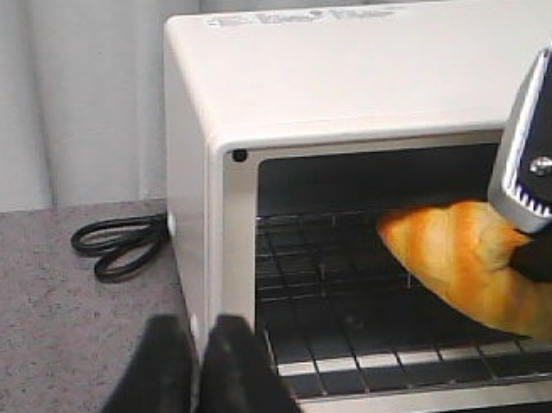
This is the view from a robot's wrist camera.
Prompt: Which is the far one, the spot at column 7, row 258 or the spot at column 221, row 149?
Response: The spot at column 7, row 258

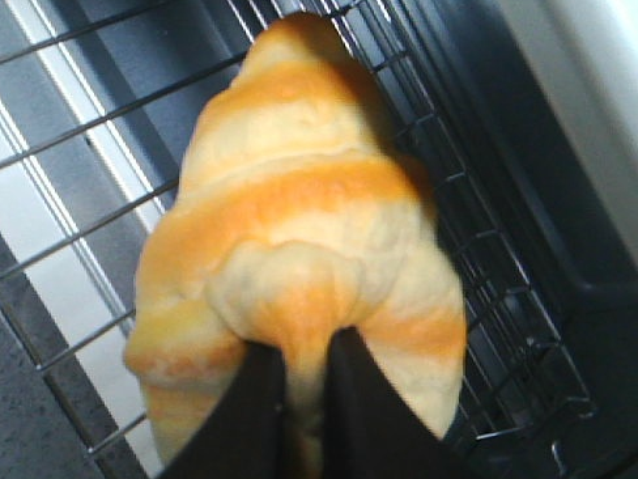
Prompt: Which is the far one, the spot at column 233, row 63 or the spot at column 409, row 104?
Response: The spot at column 409, row 104

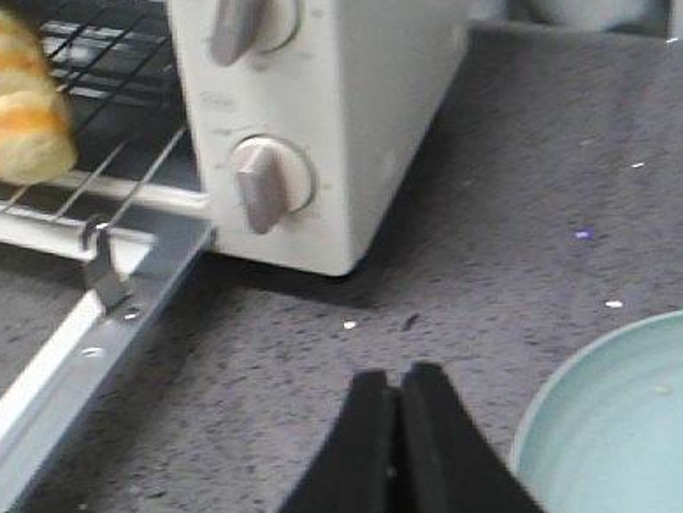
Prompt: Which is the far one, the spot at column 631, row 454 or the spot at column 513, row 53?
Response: The spot at column 513, row 53

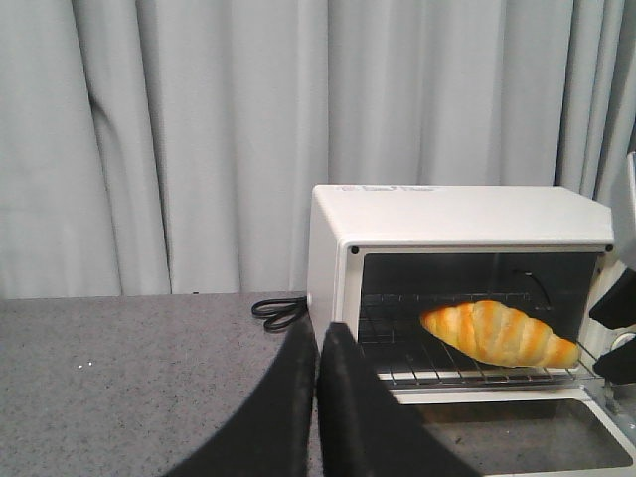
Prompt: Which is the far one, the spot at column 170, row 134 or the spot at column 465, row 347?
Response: The spot at column 170, row 134

